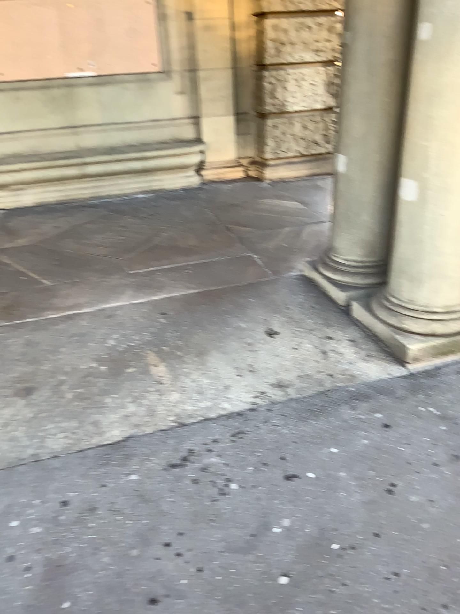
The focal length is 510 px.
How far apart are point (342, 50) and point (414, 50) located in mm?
630

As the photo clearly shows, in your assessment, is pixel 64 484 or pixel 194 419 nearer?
pixel 64 484

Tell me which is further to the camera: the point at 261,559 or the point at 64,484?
the point at 64,484

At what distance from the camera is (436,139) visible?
7.35 ft

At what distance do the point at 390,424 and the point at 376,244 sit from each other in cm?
128

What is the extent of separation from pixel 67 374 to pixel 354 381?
148 centimetres

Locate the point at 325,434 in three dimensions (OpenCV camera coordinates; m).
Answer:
(0.42, 0.58, 2.20)

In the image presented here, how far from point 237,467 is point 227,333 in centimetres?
105

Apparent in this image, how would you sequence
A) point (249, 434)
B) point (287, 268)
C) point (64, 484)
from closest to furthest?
point (64, 484)
point (249, 434)
point (287, 268)

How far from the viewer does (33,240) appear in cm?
463

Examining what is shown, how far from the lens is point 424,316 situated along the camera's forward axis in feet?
8.44

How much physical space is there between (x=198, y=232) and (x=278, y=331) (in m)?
1.83

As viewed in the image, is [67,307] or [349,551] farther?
[67,307]

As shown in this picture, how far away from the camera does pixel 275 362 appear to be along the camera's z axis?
2697 millimetres

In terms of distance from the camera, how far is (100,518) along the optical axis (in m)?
1.85

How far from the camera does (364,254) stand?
3178 mm

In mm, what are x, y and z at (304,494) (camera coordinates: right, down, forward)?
(284, 730, 1917)

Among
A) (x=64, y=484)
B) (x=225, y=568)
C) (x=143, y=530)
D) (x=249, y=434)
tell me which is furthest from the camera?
(x=249, y=434)

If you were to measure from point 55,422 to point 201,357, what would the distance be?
0.82m

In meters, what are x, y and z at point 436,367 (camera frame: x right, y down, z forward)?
(1.05, 0.34, 2.58)

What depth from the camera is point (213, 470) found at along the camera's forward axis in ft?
6.69

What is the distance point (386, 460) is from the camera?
6.72ft

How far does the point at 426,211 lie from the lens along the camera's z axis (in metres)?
2.40
